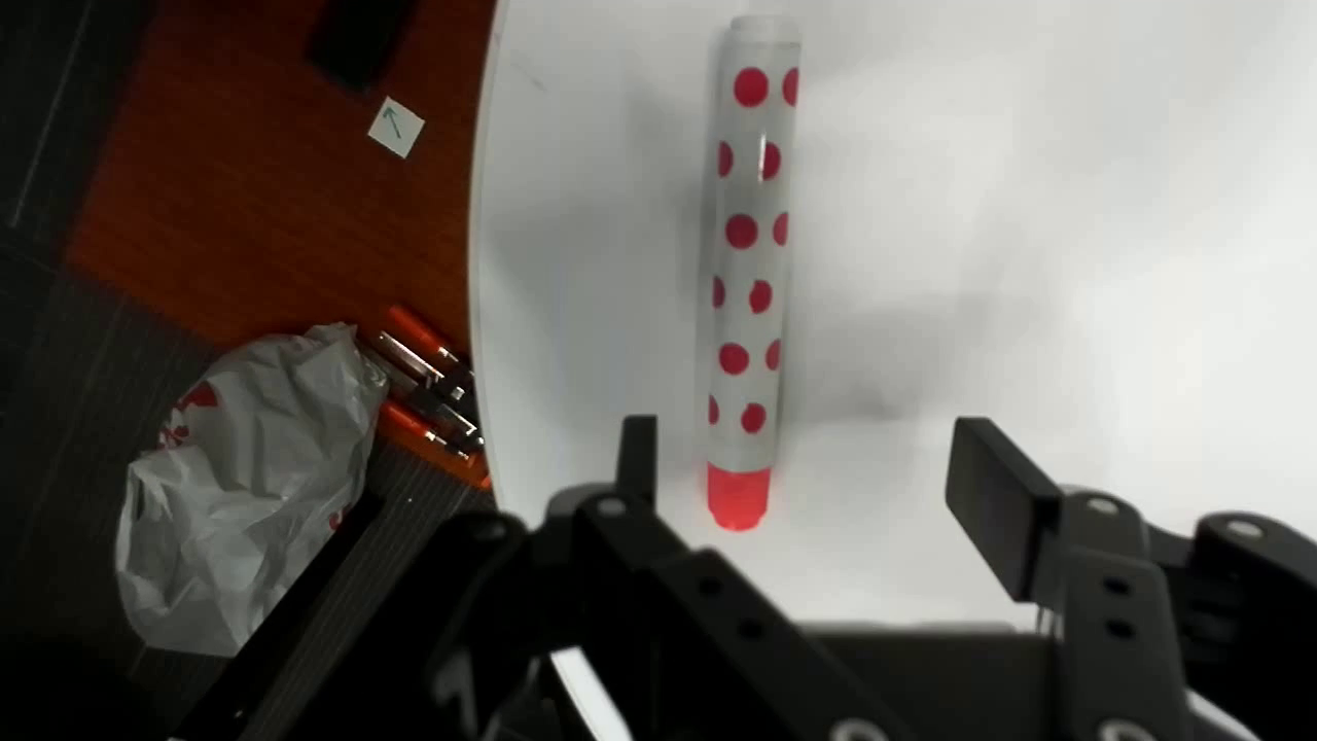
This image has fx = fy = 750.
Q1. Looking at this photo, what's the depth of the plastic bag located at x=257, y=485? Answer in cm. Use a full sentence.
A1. The distance from the camera to the plastic bag located at x=257, y=485 is 75.5 cm.

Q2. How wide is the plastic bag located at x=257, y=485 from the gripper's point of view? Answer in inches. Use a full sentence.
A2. The span of the plastic bag located at x=257, y=485 from edge to edge is 8.4 in.

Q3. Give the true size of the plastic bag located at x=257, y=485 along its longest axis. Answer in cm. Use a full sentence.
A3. Tip to tip, the plastic bag located at x=257, y=485 measures about 37.7 cm.

